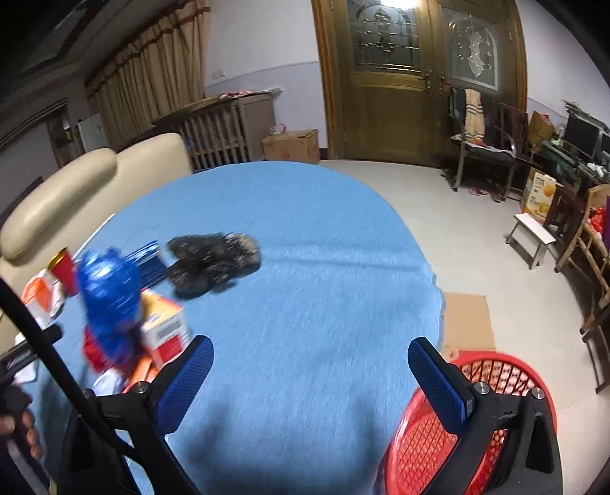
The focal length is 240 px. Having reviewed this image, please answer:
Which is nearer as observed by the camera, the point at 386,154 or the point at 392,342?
the point at 392,342

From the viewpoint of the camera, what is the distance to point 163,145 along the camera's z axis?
0.732 m

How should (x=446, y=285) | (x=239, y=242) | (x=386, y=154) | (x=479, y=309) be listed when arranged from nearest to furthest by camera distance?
(x=239, y=242), (x=479, y=309), (x=446, y=285), (x=386, y=154)

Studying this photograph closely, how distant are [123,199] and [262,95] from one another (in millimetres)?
1862

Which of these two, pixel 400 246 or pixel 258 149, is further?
pixel 258 149

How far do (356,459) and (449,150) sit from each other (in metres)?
2.707

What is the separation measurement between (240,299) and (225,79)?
2.840 m

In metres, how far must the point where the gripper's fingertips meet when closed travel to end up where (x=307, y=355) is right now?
0.080

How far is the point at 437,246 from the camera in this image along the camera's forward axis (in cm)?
120.6

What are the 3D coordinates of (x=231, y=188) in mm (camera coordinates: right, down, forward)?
(-182, -188, 510)

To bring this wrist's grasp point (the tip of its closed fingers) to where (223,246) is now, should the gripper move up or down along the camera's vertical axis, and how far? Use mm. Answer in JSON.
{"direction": "up", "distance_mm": 61}

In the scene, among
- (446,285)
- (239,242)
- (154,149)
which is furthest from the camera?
(446,285)

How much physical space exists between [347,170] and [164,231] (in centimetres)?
205.3

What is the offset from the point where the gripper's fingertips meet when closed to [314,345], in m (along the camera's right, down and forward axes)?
(0.005, 0.034, 0.076)

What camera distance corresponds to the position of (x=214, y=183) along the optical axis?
0.560 m

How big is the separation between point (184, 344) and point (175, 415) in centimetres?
16.1

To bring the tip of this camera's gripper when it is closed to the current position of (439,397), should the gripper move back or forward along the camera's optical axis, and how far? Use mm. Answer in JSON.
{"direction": "back", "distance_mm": 58}

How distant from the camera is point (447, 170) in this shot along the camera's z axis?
2010 millimetres

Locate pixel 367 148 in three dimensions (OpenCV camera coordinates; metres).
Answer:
(0.636, -1.287, 2.228)

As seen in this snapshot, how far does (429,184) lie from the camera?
5.868 ft

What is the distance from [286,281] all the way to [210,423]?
173mm

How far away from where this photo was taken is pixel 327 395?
168 mm

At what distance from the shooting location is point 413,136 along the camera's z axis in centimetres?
197.6

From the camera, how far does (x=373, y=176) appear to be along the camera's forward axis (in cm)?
197.2

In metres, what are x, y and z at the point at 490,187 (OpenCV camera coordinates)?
(1.838, -0.813, 1.729)

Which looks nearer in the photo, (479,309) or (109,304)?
(109,304)

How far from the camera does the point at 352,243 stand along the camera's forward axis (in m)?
0.307
